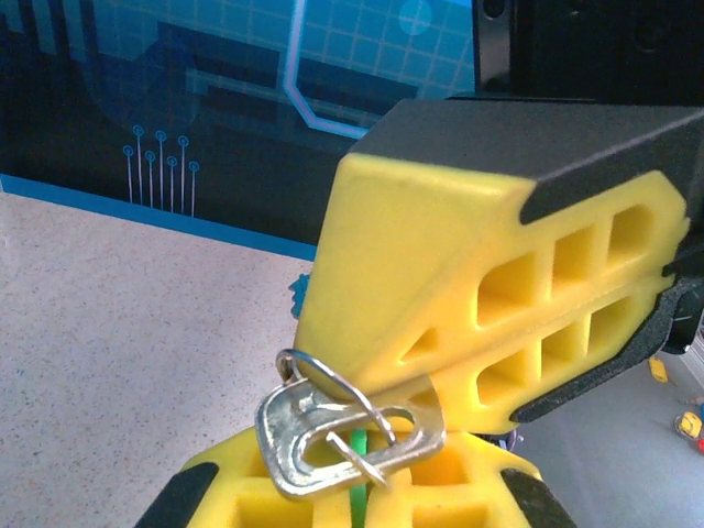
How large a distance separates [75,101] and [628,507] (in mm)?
922

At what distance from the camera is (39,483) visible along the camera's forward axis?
1.189ft

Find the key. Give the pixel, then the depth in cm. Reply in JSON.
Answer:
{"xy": [292, 435], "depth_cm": 6.0}

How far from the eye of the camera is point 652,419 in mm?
580

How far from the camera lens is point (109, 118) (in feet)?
2.205

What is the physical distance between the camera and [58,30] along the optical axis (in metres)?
0.605

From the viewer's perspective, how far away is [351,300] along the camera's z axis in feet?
0.206

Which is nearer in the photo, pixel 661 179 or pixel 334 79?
pixel 661 179

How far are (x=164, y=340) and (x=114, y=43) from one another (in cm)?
43.5

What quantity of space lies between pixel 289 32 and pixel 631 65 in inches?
23.26

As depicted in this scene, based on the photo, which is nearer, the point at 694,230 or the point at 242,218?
the point at 694,230

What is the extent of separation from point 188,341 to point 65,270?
212 mm

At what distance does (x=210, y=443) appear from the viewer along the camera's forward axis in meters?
0.424

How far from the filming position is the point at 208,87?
24.94 inches

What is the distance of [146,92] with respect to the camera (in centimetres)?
64.5

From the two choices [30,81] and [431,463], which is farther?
[30,81]

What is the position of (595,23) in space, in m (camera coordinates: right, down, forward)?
(0.049, -0.048, 0.084)

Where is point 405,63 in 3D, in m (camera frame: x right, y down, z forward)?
(0.075, -0.280, 0.596)
